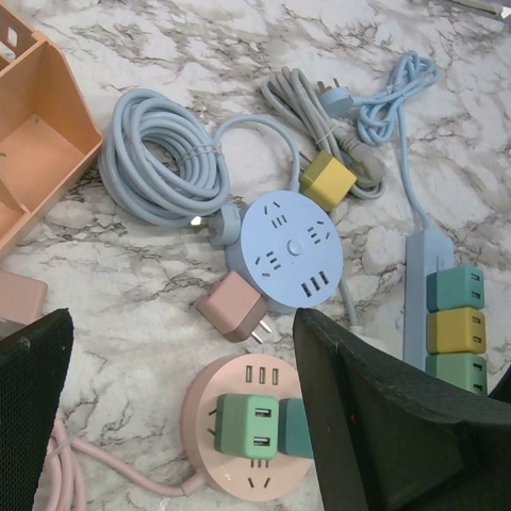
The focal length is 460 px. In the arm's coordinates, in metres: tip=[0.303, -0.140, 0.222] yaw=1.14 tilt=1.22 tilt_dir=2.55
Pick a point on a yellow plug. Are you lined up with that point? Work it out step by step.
Yellow plug: at (328, 180)
Where the gripper would land if lowered vertically: (74, 369)
Gap right in the picture ≈ 0.219 m
Gap up in the picture ≈ 0.180 m
Picture right, in the arm's axes = (cos(yaw), sin(yaw)) = (cos(1.14), sin(1.14)) = (0.418, 0.909)
Picture up, in the arm's axes = (-sin(yaw), cos(yaw)) = (-0.909, 0.418)
Move = gap right × picture right + gap up × picture up = 0.219 × (0.418, 0.909) + 0.180 × (-0.909, 0.418) = (-0.072, 0.274) m
Goal = tip + move = (0.303, -0.140) + (-0.072, 0.274) = (0.231, 0.134) m
Distance to move = √((-0.072)² + 0.274²) = 0.283 m
Lined up (within 0.02 m)? 0.283 ≥ 0.02, so no
